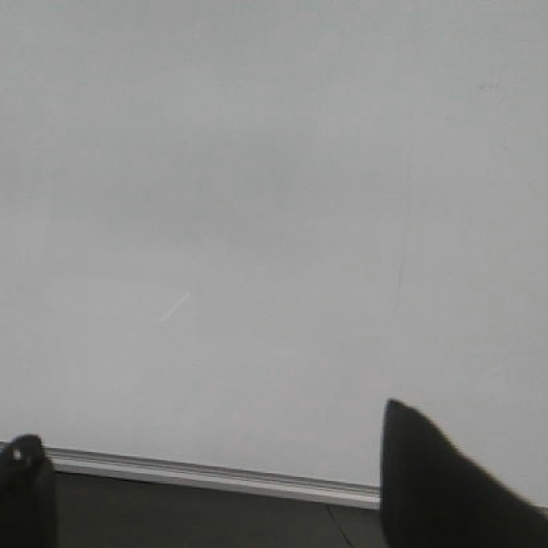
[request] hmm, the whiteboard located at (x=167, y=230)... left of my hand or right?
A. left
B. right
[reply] A
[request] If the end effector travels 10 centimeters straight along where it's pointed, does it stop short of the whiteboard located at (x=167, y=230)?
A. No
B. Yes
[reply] B
